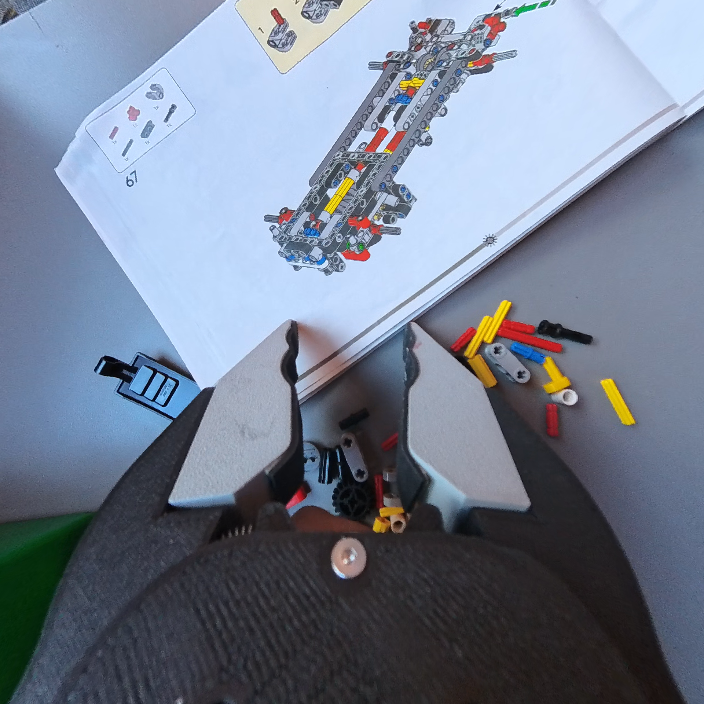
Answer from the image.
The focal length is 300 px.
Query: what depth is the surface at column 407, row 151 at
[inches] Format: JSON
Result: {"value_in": 6.0}
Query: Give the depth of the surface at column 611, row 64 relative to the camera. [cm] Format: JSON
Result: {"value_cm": 13.7}
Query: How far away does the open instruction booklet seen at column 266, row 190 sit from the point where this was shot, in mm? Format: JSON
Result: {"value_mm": 159}
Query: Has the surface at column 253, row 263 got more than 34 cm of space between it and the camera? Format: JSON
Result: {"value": false}
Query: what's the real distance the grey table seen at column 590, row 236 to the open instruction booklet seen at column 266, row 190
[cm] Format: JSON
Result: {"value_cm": 17.1}
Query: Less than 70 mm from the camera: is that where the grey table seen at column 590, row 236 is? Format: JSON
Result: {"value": false}
